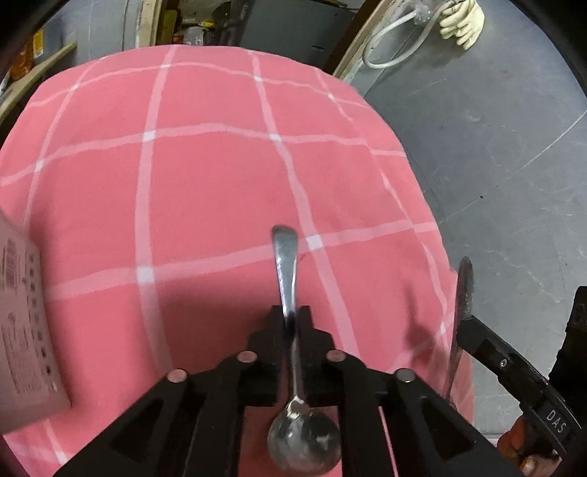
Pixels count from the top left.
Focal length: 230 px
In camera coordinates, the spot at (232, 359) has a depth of 0.074 m.
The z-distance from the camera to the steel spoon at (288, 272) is 0.131 m.
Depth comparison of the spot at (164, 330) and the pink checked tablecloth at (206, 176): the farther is the pink checked tablecloth at (206, 176).
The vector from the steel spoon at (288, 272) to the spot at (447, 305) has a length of 0.163 m.
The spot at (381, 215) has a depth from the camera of 0.178 m.
